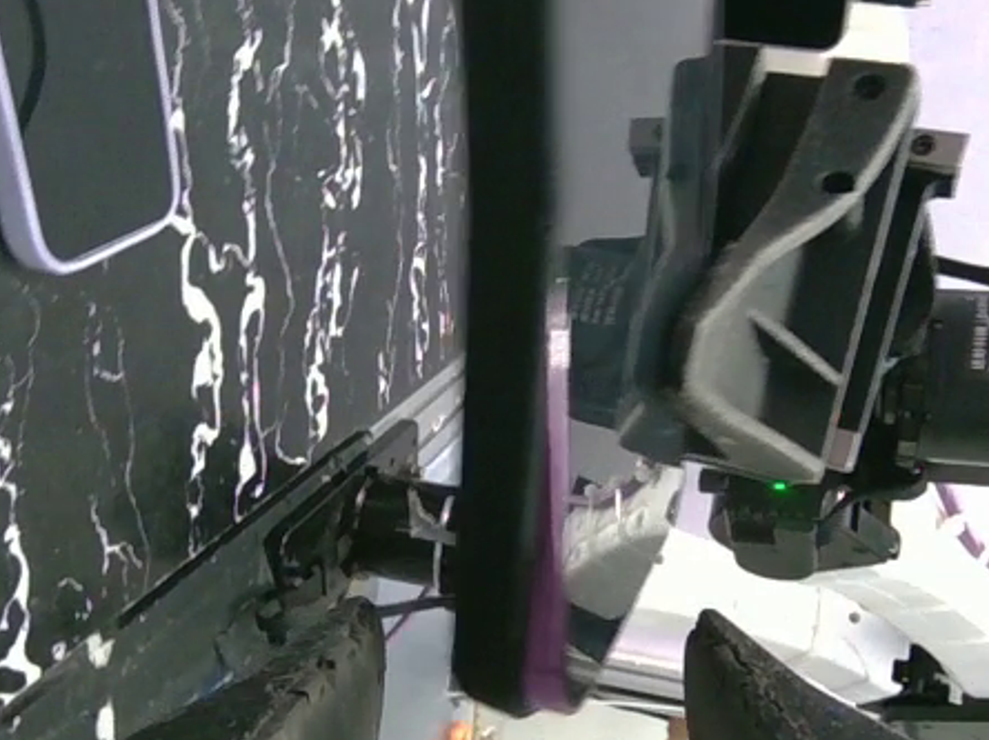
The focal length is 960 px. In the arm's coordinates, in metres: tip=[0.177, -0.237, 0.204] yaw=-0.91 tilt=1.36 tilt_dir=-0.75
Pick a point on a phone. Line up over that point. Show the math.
Phone: at (54, 16)
Going straight down, the gripper lands at: (529, 612)
Gap right in the image ≈ 0.158 m, after correcting for the viewing angle (in raw pixels, the point is left of the landing spot)
Gap up in the image ≈ 0.037 m
Image right, in the arm's axes = (cos(yaw), sin(yaw)) = (cos(-0.91), sin(-0.91)) = (0.614, -0.790)
Image up, in the arm's axes = (-sin(yaw), cos(yaw)) = (0.790, 0.614)
Move = gap right × image right + gap up × image up = 0.158 × (0.614, -0.790) + 0.037 × (0.790, 0.614) = (0.126, -0.102) m
Goal = tip + move = (0.177, -0.237) + (0.126, -0.102) = (0.303, -0.339) m
Distance to move = √(0.126² + (-0.102)²) = 0.162 m
Lined up before the move (within 0.02 m)? 0.162 ≥ 0.02, so no
